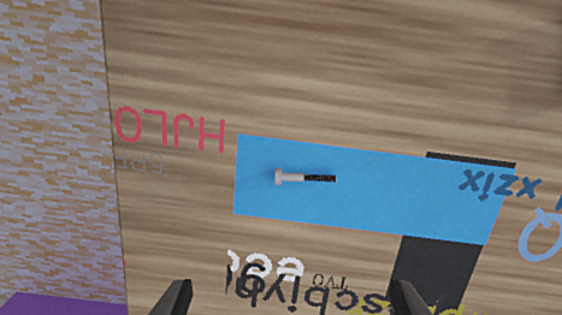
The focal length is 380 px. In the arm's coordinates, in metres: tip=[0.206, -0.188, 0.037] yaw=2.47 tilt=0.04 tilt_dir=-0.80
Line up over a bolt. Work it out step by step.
Bolt: at (301, 177)
Spot straight below the gripper: (298, 185)
Offset right in the picture ≈ 0.002 m
Offset up in the picture ≈ 0.007 m
Picture right, in the arm's axes = (cos(yaw), sin(yaw)) = (cos(2.47), sin(2.47)) = (-0.783, 0.622)
Picture up, in the arm's axes = (-sin(yaw), cos(yaw)) = (-0.622, -0.783)
Move = offset right × picture right + offset up × picture up = 0.002 × (-0.783, 0.622) + 0.007 × (-0.622, -0.783) = (-0.006, -0.004) m
Goal = tip + move = (0.206, -0.188) + (-0.006, -0.004) = (0.200, -0.192) m
Distance to move = √((-0.006)² + (-0.004)²) = 0.007 m
Already lined up (within 0.02 m)? 0.007 < 0.02, so yes
